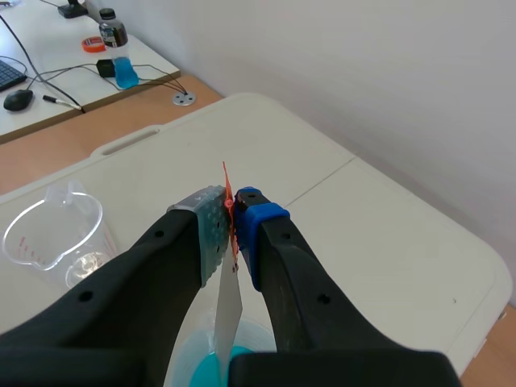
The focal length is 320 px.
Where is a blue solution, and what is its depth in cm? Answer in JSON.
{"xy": [126, 76], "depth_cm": 98.5}
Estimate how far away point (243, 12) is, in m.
0.744
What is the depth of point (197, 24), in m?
0.905
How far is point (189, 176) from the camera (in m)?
0.486
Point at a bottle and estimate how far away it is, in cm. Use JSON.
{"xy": [114, 34], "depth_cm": 87.0}
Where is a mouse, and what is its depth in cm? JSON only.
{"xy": [17, 101], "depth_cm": 89.8}
